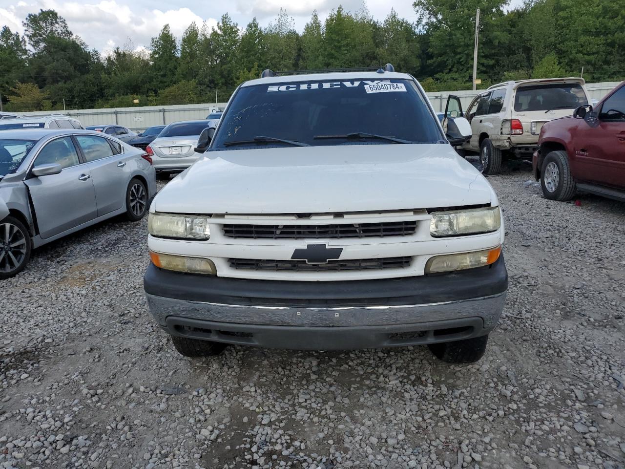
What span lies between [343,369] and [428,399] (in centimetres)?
57

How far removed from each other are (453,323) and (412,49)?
73483mm

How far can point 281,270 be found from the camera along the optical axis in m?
2.47

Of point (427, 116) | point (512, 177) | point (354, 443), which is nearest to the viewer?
point (354, 443)

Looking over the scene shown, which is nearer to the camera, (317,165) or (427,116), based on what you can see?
(317,165)

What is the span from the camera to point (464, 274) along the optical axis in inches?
96.8

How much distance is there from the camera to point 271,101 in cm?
395

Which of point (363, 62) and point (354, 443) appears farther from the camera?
point (363, 62)

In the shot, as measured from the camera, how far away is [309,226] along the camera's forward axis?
2430 millimetres

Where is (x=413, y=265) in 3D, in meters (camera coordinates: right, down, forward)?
(0.50, 0.15, 2.43)

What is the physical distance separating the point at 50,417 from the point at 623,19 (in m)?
71.9

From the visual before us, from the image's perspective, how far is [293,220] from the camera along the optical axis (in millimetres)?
2400

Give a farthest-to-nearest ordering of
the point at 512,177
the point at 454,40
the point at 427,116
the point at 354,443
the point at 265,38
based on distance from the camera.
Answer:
the point at 265,38
the point at 454,40
the point at 512,177
the point at 427,116
the point at 354,443

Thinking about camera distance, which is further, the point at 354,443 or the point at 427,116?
the point at 427,116

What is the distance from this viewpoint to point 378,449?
2.36 meters

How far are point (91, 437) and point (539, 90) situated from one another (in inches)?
403

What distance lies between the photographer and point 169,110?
38344 millimetres

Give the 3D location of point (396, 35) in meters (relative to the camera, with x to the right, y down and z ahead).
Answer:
(12.17, -28.84, 70.75)

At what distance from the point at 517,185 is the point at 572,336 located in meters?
6.96

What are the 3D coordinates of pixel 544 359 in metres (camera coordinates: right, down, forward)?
(1.49, 0.80, 3.12)

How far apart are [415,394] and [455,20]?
236 feet

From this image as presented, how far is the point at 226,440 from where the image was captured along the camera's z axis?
8.07ft

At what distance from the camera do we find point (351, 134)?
3.54 meters
